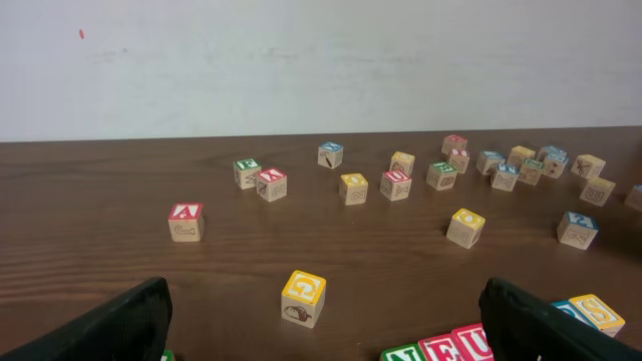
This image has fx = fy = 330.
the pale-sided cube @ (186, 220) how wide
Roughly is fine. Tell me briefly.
3cm wide.
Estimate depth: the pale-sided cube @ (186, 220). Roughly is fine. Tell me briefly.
Roughly 34cm from the viewpoint.
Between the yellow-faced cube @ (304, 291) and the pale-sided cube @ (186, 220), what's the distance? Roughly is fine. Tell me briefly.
Around 15cm.
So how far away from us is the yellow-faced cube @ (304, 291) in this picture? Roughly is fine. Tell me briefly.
Roughly 27cm.
